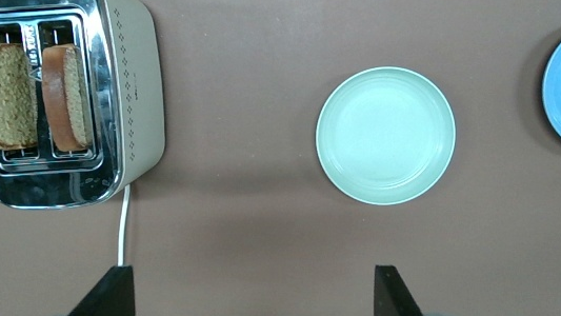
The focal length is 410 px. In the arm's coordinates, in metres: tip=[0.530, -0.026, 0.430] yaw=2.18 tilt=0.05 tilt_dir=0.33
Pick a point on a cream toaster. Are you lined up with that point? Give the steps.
Cream toaster: pixel (141, 104)
Going straight down, the gripper lands at: (278, 121)
Offset right in the image ~ -0.163 m
Offset up in the image ~ 0.038 m
Image right, in the arm's axes = (cos(yaw), sin(yaw)) = (cos(2.18), sin(2.18)) = (-0.572, 0.820)
Image up, in the arm's axes = (-sin(yaw), cos(yaw)) = (-0.820, -0.572)
Move = offset right * image right + offset up * image up = -0.163 * (-0.572, 0.820) + 0.038 * (-0.820, -0.572) = (0.062, -0.155) m
Target = tip + move = (0.530, -0.026) + (0.062, -0.155) = (0.592, -0.181) m
Length of the move = sqrt(0.062**2 + (-0.155)**2) = 0.167 m
Lined up (within 0.02 m)? 0.167 >= 0.02, so no
